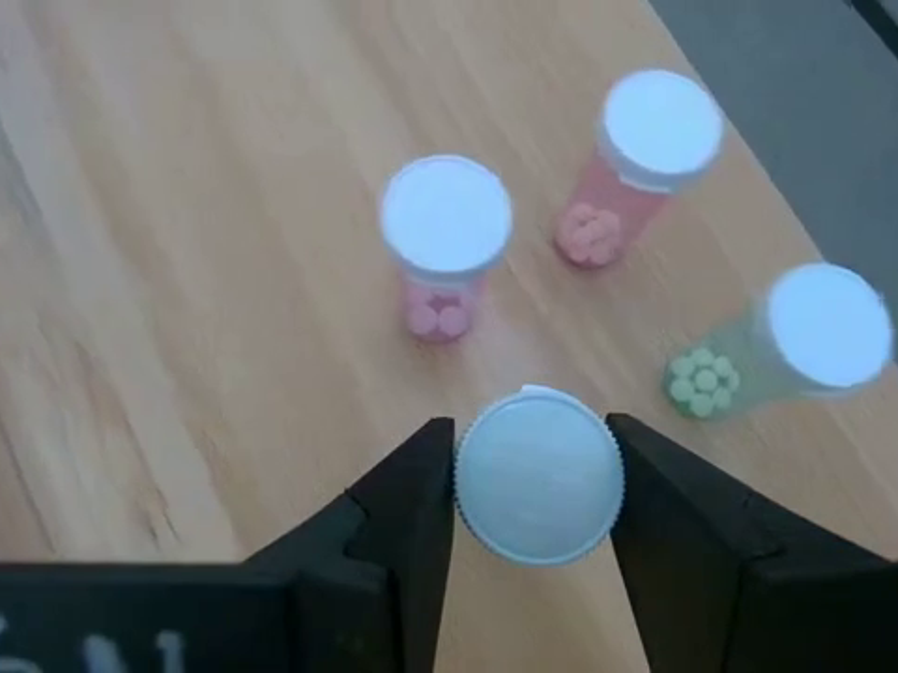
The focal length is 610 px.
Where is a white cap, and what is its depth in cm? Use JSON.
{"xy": [539, 468], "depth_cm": 8.9}
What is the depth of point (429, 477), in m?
0.080
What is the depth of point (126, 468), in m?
0.298
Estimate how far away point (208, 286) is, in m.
0.176
